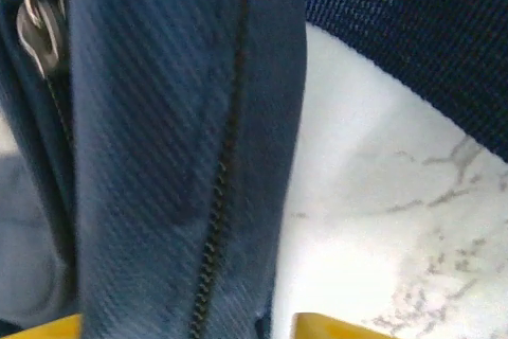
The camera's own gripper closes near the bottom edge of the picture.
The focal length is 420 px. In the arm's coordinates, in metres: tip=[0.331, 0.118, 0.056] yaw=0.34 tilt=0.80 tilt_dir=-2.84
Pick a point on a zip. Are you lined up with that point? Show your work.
Zip: at (217, 231)
Where the gripper would land if lowered vertically: (313, 255)
Gap right in the image: about 0.011 m (as if seen from straight overhead; perspective puts the point's pixel left of the landing spot)
Gap up in the image: about 0.034 m
Image right, in the arm's axes = (cos(yaw), sin(yaw)) = (cos(0.34), sin(0.34)) = (0.943, 0.333)
Image up, in the arm's axes = (-sin(yaw), cos(yaw)) = (-0.333, 0.943)
Move = gap right * image right + gap up * image up = 0.011 * (0.943, 0.333) + 0.034 * (-0.333, 0.943) = (-0.001, 0.036) m
New position = tip + move = (0.331, 0.118) + (-0.001, 0.036) = (0.330, 0.154) m
Length of the move = sqrt((-0.001)^2 + 0.036^2) = 0.036 m
Lined up (within 0.02 m)? 0.036 >= 0.02, so no
